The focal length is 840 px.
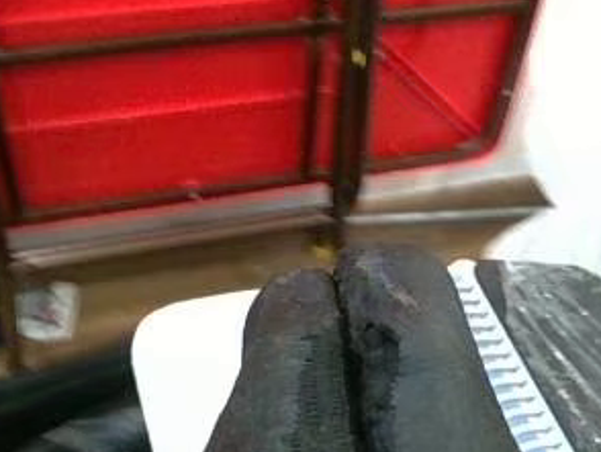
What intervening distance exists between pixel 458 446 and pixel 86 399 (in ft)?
2.118

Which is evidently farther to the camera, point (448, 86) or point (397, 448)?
point (448, 86)

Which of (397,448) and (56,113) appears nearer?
(397,448)

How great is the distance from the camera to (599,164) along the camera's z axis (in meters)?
0.991

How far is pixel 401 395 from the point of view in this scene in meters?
0.071

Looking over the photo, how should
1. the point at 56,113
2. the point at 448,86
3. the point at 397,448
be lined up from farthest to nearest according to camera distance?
1. the point at 448,86
2. the point at 56,113
3. the point at 397,448

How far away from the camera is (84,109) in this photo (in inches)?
33.45

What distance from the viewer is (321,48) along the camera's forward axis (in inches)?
34.15

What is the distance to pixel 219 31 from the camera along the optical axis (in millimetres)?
830

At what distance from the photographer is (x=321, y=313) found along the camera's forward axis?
0.272ft

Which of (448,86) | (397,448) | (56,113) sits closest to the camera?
(397,448)

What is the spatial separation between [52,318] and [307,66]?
0.482 m

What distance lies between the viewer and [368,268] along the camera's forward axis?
0.088m

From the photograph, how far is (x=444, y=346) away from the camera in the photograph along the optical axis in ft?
0.248

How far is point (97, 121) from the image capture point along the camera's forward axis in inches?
34.12

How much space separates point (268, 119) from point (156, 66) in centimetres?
15.0

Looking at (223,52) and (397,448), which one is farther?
(223,52)

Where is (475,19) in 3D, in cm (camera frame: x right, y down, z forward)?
(19.5, -23.2, 91.7)

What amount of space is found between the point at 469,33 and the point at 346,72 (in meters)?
0.181

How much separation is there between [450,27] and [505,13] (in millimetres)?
66

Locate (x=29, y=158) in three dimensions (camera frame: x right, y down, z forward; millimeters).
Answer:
(-287, -72, 873)

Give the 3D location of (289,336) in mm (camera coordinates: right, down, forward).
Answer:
(-1, 10, 80)

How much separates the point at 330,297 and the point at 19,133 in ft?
2.703
